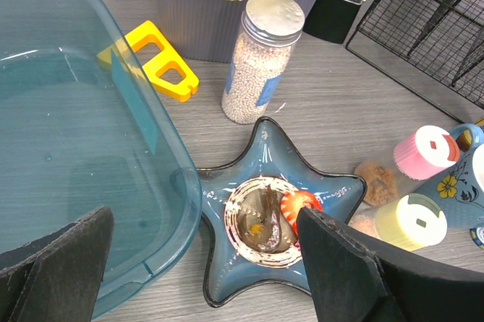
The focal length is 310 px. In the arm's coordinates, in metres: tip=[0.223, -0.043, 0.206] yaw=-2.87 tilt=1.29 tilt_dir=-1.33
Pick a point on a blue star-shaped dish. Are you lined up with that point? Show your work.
Blue star-shaped dish: pixel (244, 267)
Where the gripper would land, going straight down: (187, 267)
Error right in the image ≈ 0.058 m
Error up in the image ≈ -0.001 m
Image right, in the arm's axes = (cos(yaw), sin(yaw)) = (cos(-2.87), sin(-2.87)) = (-0.963, -0.268)
Image up, in the arm's axes = (-sin(yaw), cos(yaw)) = (0.268, -0.963)
Move = error right × image right + error up × image up = 0.058 × (-0.963, -0.268) + (-0.001) × (0.268, -0.963) = (-0.056, -0.015) m
Goal = tip + move = (0.223, -0.043) + (-0.056, -0.015) = (0.167, -0.058) m
Distance to move = √((-0.056)² + (-0.015)²) = 0.058 m
Lined up (within 0.02 m)? 0.058 ≥ 0.02, so no
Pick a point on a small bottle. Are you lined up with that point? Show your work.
Small bottle: pixel (272, 17)
Where the gripper would land, going straight down: (187, 267)
Error right in the image ≈ 0.060 m
Error up in the image ≈ 0.201 m
Image right, in the arm's axes = (cos(yaw), sin(yaw)) = (cos(-2.87), sin(-2.87)) = (-0.963, -0.268)
Image up, in the arm's axes = (-sin(yaw), cos(yaw)) = (0.268, -0.963)
Move = error right × image right + error up × image up = 0.060 × (-0.963, -0.268) + 0.201 × (0.268, -0.963) = (-0.004, -0.210) m
Goal = tip + move = (0.223, -0.043) + (-0.004, -0.210) = (0.219, -0.253) m
Distance to move = √((-0.004)² + (-0.210)²) = 0.210 m
Lined up (within 0.02 m)? 0.210 ≥ 0.02, so no
